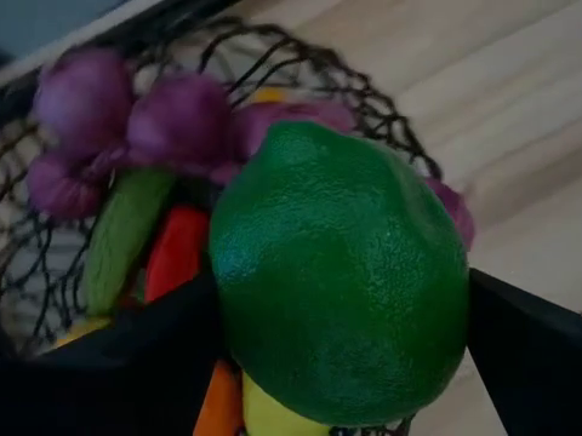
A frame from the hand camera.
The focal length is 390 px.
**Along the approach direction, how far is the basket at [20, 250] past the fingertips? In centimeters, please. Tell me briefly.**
About 19.5 centimeters along the axis.

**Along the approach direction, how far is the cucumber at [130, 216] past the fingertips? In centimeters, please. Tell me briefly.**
About 13.9 centimeters along the axis.

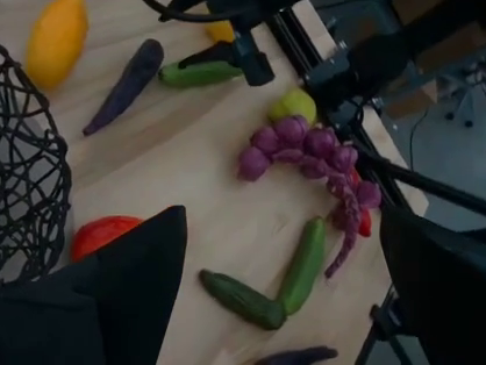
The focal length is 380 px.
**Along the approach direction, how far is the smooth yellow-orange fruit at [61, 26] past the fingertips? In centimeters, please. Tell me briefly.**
About 32.4 centimeters along the axis.

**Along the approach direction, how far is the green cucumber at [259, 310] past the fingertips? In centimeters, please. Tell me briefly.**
About 28.9 centimeters along the axis.

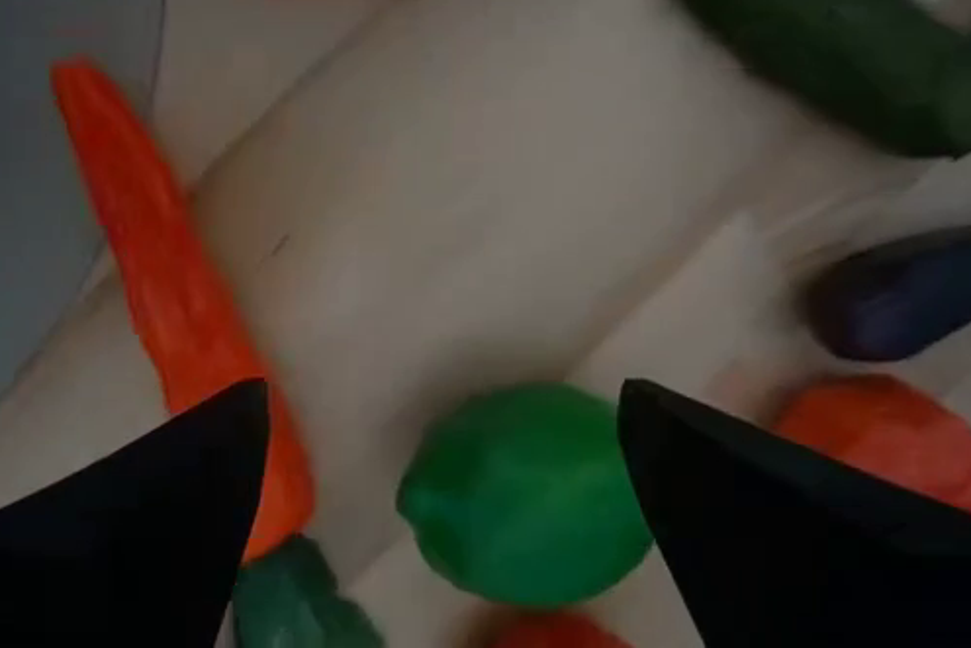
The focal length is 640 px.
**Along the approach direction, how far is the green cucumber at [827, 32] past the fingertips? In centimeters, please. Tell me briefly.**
About 11.5 centimeters along the axis.

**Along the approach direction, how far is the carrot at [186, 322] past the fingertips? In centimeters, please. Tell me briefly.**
About 6.8 centimeters along the axis.

